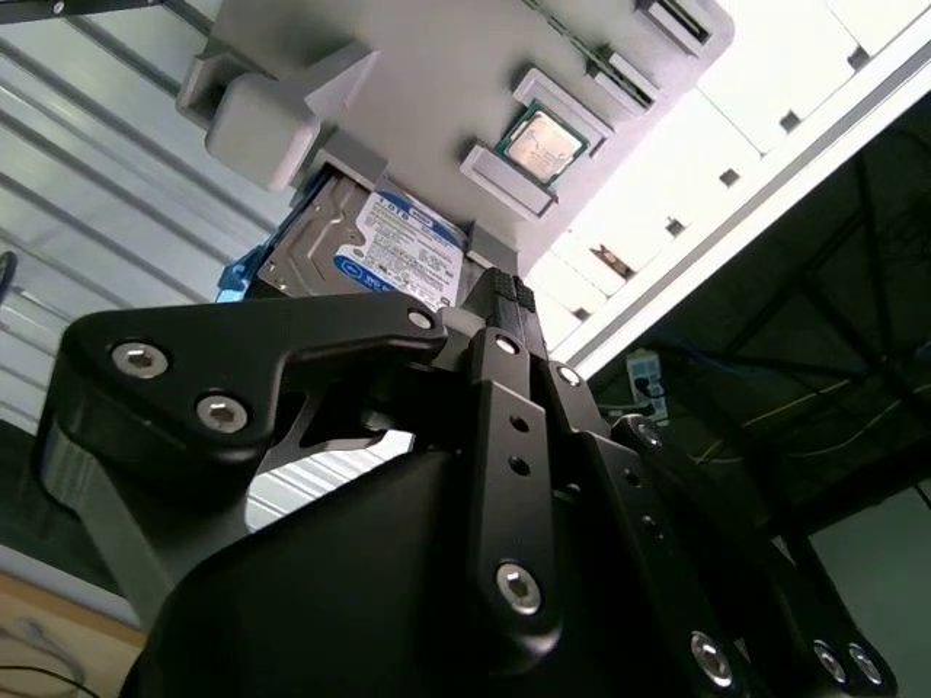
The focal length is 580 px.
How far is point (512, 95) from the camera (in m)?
0.293
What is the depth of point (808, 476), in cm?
148.7
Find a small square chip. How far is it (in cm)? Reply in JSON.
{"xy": [541, 144], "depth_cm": 30.7}
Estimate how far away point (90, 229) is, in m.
0.368
